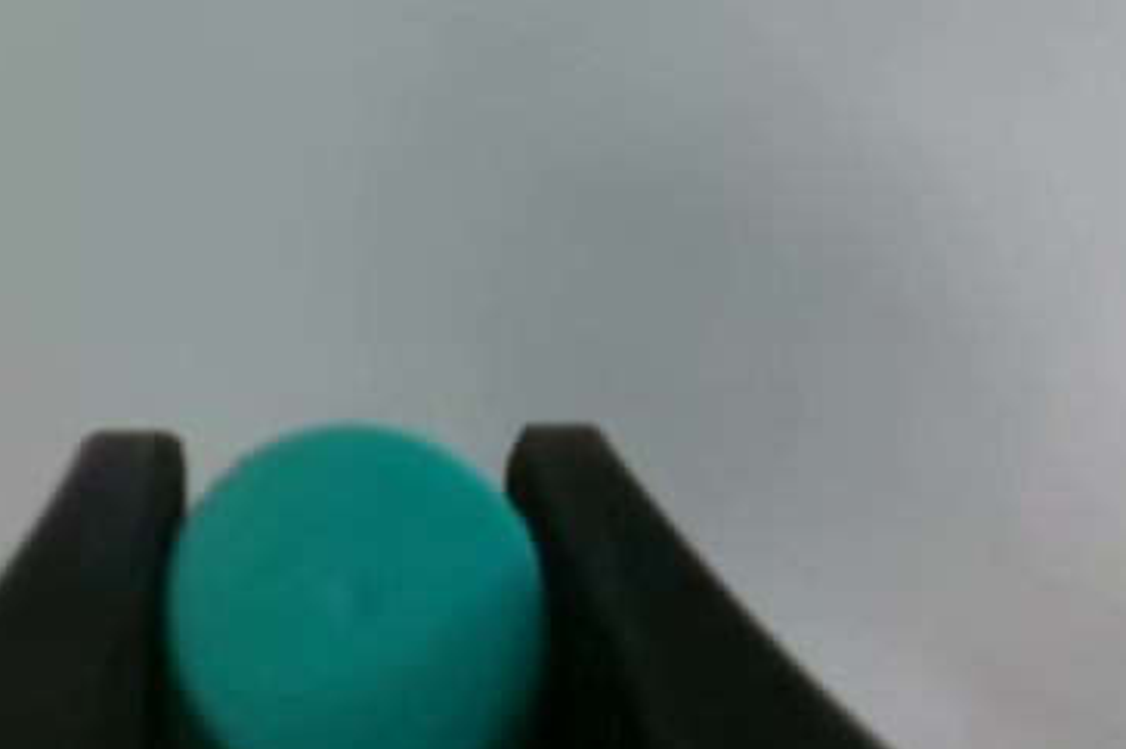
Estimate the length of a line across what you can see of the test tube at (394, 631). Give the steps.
Actual size ≈ 2.0 cm
Opposite edges: (168, 631), (545, 631)
Size in the image = 545 - 168 = 377 px
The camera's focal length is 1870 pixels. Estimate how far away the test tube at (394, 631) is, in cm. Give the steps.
Distance = focal length * actual size / size in the image = 1870 * 2.0 / 377 = 9.9 cm
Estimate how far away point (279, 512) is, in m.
0.099
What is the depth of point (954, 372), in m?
0.467
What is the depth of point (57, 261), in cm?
45.2
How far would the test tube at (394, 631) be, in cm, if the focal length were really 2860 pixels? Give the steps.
Distance = focal length * actual size / size in the image = 2860 * 2.0 / 377 = 15.2 cm
